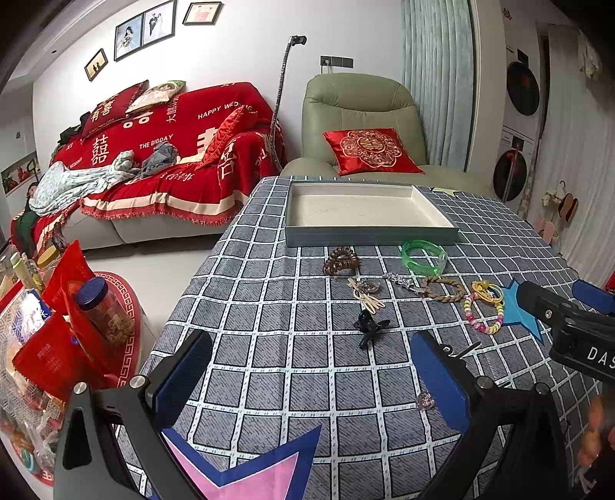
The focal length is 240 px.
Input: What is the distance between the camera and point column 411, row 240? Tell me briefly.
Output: About 34.8 centimetres from the camera.
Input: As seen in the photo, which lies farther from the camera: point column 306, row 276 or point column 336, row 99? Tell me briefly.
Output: Point column 336, row 99 lies farther out.
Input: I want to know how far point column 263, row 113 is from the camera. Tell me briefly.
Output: Maybe 138.6 centimetres.
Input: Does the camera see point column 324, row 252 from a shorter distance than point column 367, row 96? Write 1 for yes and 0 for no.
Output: 1
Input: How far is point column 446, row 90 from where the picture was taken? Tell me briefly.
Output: About 95.3 centimetres from the camera.
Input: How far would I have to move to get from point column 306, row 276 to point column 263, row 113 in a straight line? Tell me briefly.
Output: The distance is about 154.3 centimetres.
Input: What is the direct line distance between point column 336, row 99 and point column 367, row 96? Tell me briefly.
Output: I'd say 19.7 centimetres.
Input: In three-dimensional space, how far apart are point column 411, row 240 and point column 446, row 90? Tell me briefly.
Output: I'd say 133.0 centimetres.
